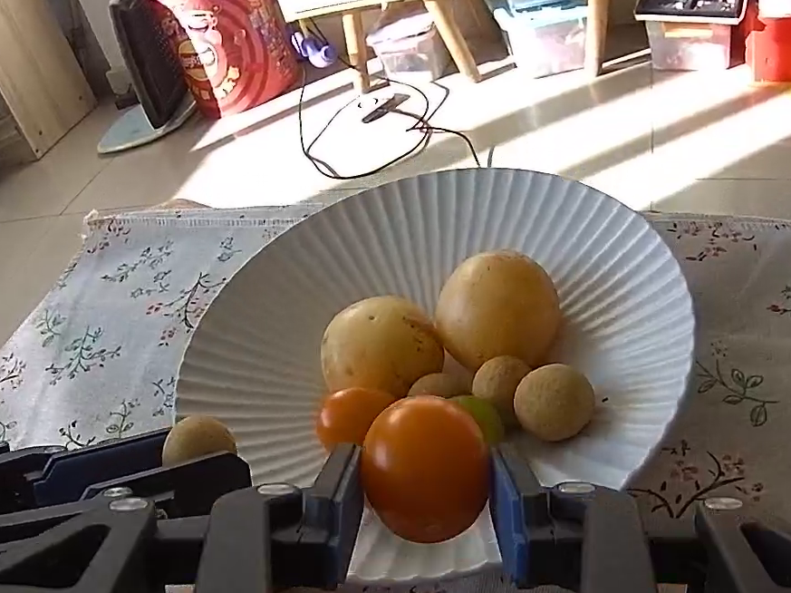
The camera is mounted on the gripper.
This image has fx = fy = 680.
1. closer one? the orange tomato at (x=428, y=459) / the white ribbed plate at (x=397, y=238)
Comparing the orange tomato at (x=428, y=459) with the white ribbed plate at (x=397, y=238), the nearer to the camera is the orange tomato.
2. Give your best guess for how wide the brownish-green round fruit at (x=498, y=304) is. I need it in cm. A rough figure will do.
To fit around the brownish-green round fruit at (x=498, y=304), the fingers should spread 5cm.
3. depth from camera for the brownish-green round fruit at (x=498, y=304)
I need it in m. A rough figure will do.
Relative to the camera, the brownish-green round fruit at (x=498, y=304) sits at a depth of 0.25m.
